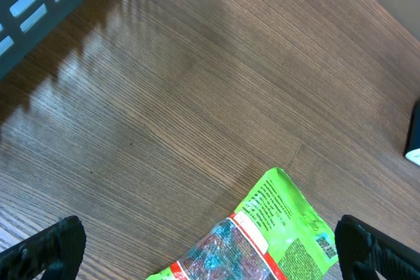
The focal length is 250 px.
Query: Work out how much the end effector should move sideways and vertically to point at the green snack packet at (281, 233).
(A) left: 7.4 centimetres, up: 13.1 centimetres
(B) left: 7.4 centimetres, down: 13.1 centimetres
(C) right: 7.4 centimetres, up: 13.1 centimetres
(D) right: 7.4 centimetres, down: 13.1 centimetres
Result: (D) right: 7.4 centimetres, down: 13.1 centimetres
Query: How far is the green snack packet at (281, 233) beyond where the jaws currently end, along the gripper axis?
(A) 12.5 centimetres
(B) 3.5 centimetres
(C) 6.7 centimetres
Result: (A) 12.5 centimetres
